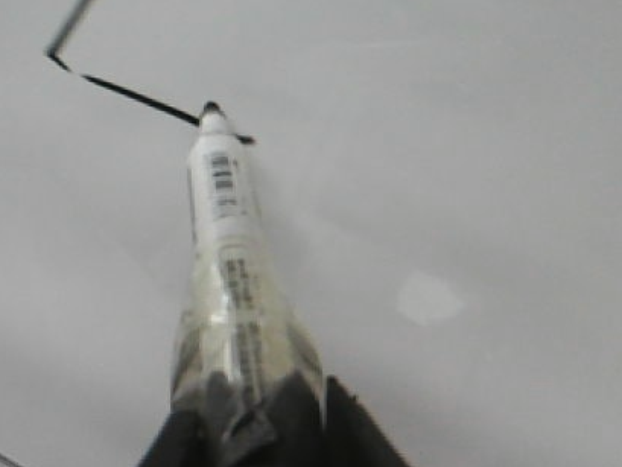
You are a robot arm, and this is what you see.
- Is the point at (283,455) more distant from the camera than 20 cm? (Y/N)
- N
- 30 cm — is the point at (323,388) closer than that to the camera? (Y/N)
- Y
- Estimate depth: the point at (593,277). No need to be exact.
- around 26 cm
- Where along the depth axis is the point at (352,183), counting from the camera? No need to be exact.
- around 27 cm
